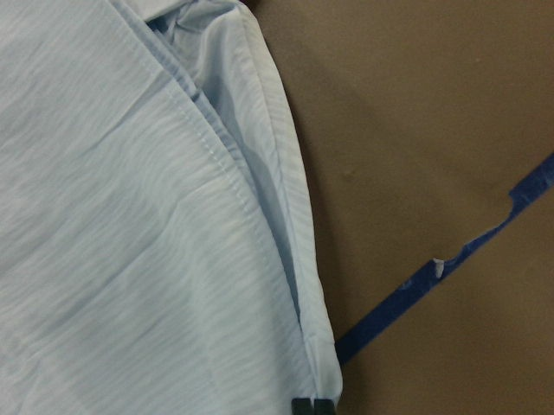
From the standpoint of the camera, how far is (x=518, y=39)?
173 mm

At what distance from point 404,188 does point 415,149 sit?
18mm

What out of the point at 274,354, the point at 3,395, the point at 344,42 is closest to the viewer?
the point at 274,354

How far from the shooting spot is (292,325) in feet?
0.553

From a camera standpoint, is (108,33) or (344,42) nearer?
(344,42)

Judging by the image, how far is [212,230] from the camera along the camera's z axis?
0.617ft

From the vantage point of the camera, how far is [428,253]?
178 millimetres

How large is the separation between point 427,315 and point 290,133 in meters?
0.101

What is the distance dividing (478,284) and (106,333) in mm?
181

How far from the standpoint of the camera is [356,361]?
183 millimetres

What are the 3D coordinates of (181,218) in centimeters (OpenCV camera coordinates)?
(-4.8, 0.6, 19.8)

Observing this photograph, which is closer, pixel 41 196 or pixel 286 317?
pixel 286 317

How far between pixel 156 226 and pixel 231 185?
4.8 cm

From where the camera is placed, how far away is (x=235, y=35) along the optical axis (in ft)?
0.643

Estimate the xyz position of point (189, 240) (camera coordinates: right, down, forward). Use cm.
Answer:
(-4.3, 1.7, 19.5)

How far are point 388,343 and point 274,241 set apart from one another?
0.069m

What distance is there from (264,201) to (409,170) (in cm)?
6.7

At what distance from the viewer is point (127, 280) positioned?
20.7 cm

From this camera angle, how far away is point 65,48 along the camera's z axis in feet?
0.722

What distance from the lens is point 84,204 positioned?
0.700 ft

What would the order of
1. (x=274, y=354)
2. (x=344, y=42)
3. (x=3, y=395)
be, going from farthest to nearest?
(x=3, y=395)
(x=344, y=42)
(x=274, y=354)

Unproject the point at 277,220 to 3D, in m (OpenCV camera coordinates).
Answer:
(0.000, 0.006, 0.181)

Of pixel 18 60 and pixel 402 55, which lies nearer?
pixel 402 55
